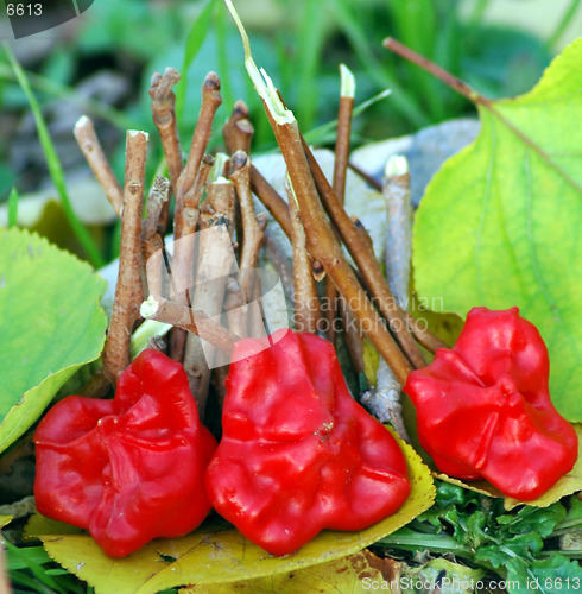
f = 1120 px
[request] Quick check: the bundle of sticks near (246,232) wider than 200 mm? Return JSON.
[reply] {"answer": false}
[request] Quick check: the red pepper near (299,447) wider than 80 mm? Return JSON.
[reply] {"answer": false}
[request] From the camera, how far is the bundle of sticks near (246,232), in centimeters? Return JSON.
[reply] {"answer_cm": 30.3}
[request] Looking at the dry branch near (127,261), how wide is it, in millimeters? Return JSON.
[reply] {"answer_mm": 5}
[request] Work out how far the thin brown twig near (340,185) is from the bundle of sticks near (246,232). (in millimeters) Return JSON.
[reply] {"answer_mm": 34}
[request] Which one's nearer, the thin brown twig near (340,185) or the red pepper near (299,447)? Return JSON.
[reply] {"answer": "red pepper"}
